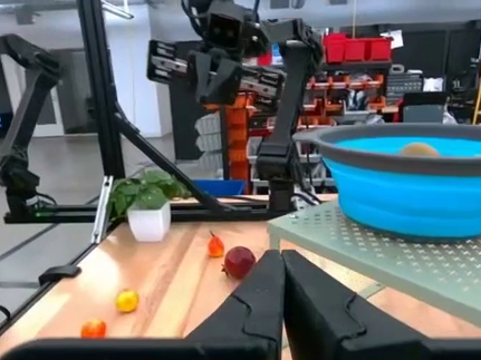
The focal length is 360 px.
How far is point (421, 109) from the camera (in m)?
2.160
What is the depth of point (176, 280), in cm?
56.1
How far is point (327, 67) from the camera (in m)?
2.169
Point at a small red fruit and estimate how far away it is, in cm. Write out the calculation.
Pixel: (240, 260)
Endpoints: (229, 275), (247, 248)
Apparent size = √((247 − 229)² + (275 − 248)²) = 32 px
Physical size ≈ 4.9 cm
Distance = focal length × physical size ÷ apparent size = 360 × 4.9 ÷ 32 = 55.1 cm
